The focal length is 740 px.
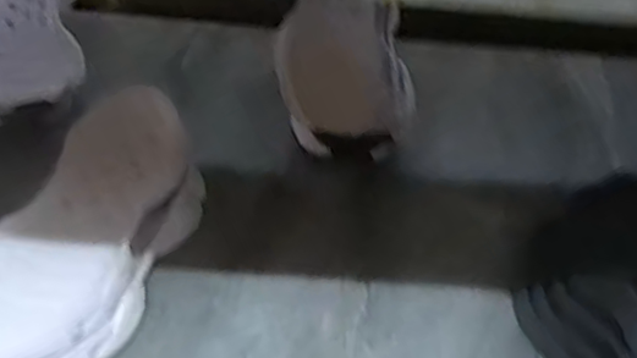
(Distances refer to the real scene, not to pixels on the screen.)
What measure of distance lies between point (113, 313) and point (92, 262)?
44 mm

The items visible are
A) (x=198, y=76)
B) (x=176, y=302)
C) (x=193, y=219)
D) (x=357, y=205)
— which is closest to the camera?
(x=176, y=302)

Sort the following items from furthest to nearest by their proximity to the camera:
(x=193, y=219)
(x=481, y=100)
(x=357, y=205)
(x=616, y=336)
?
(x=481, y=100)
(x=357, y=205)
(x=193, y=219)
(x=616, y=336)

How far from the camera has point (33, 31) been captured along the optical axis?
0.830 metres

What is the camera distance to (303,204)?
29.16 inches

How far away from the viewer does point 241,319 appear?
61.0 centimetres

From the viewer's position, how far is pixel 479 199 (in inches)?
28.75

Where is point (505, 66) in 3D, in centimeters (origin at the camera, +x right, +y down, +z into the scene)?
(25.8, -15.5, 102.4)

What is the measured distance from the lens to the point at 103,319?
1.841ft

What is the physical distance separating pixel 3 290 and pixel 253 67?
1.364 feet

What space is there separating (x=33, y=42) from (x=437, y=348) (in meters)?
0.548

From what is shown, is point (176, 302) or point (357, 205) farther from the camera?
point (357, 205)

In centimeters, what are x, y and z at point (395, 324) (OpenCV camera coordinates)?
(6.4, 12.2, 61.6)

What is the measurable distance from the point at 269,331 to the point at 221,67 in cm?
37.6

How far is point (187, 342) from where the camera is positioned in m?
0.585

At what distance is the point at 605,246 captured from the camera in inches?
27.56

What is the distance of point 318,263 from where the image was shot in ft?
2.329

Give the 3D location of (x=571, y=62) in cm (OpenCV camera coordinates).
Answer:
(34.8, -16.0, 101.9)

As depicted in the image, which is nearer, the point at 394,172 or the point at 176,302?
the point at 176,302

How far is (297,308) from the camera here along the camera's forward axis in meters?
0.626

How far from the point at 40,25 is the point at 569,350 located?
649 mm

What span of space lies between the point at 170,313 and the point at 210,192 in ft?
0.514
